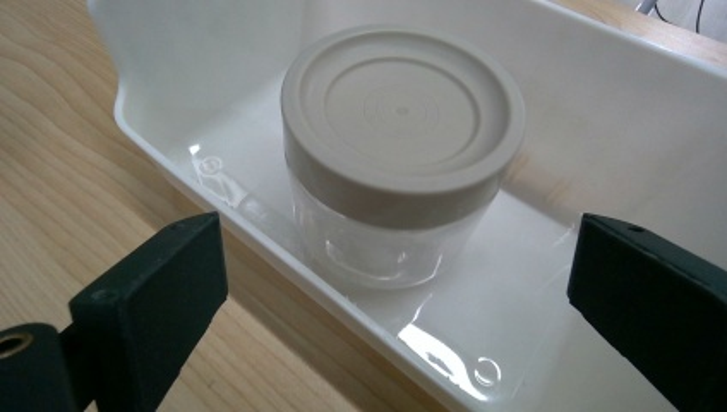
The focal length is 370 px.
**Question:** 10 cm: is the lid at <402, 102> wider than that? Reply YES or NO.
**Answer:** NO

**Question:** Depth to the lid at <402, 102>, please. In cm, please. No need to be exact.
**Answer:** Looks like 13 cm.

